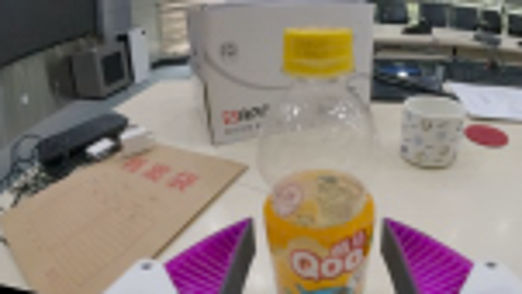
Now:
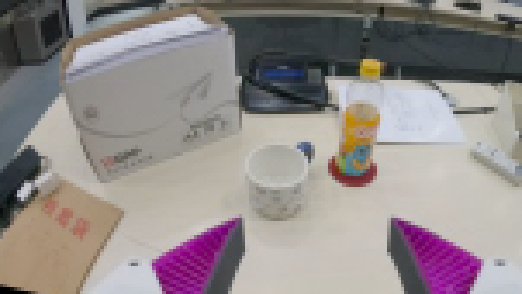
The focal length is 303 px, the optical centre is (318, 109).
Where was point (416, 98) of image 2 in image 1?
[518, 95]
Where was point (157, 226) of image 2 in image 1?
hidden
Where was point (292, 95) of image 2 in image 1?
[413, 84]
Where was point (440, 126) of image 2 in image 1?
out of view
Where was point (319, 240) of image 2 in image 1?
[482, 183]
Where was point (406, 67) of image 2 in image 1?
hidden
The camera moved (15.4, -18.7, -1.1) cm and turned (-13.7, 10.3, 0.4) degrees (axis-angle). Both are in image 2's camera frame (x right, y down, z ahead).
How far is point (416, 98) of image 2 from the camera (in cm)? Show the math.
Match in image 1: (518, 95)
Lens distortion: too large to triangulate
Depth by eye ≈ 75.9 cm
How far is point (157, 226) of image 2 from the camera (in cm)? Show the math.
Match in image 1: hidden, so can't triangulate
Depth by eye ≈ 40.3 cm
